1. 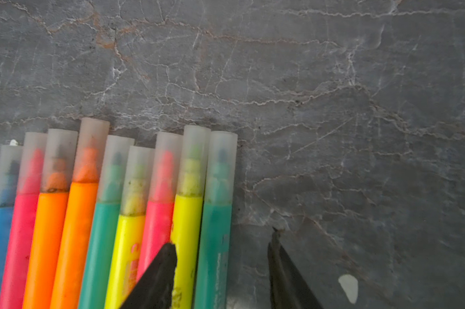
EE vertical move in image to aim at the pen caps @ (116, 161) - Up
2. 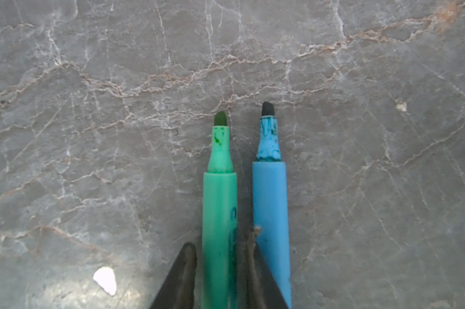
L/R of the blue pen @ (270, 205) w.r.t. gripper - Right
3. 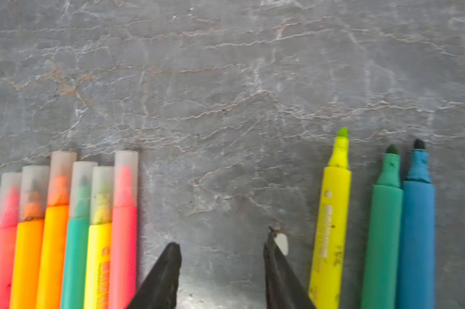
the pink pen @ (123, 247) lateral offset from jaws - 5.8 centimeters to the left
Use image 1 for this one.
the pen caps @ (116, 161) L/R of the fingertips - Left
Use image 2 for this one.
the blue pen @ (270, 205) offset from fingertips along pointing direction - 0.7 centimeters
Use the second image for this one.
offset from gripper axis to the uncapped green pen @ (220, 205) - 0.1 centimeters to the right, then 2.2 centimeters up
